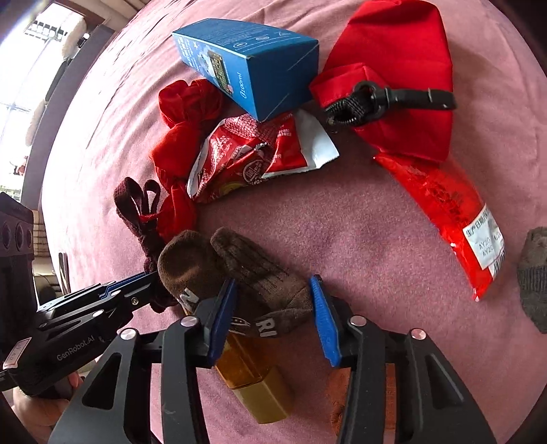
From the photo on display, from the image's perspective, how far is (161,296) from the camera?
12.1cm

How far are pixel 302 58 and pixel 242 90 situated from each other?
38mm

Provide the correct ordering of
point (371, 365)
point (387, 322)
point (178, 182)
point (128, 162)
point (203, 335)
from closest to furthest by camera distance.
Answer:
point (371, 365) < point (203, 335) < point (387, 322) < point (178, 182) < point (128, 162)

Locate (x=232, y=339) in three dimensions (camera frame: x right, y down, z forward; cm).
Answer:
(-2.2, 6.2, 10.6)

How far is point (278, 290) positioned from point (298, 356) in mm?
50

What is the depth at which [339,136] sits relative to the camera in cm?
11.8

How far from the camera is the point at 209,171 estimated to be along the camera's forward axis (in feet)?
0.417

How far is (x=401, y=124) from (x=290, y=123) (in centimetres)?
6.9

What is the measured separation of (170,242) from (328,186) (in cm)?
10.0

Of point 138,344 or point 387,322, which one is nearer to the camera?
point 138,344

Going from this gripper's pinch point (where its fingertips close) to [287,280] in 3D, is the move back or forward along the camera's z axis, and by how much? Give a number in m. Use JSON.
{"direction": "back", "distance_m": 0.020}

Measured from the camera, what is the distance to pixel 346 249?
0.368 feet

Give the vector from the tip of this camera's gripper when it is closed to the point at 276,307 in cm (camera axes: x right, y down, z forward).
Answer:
(0.1, 0.4, -2.6)

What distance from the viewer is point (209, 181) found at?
0.126 meters

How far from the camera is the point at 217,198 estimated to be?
0.469 ft

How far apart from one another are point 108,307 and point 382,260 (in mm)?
159

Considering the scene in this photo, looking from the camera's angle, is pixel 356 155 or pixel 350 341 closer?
pixel 350 341

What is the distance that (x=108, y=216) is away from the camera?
19.9 centimetres

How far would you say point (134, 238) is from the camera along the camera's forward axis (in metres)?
0.173

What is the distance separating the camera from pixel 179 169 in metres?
0.133

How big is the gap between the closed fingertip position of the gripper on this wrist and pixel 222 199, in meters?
0.068

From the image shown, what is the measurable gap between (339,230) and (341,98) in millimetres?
70

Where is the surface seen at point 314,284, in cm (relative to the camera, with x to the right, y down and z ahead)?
(2.2, 2.9, 10.6)

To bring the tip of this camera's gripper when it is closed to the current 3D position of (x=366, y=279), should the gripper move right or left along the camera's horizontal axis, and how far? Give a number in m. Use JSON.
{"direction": "right", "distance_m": 0.051}

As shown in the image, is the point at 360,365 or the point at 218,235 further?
the point at 218,235

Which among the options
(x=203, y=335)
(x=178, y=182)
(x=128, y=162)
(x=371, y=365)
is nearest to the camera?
(x=371, y=365)

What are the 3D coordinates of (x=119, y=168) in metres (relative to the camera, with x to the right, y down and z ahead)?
(-0.186, -0.075, 0.199)
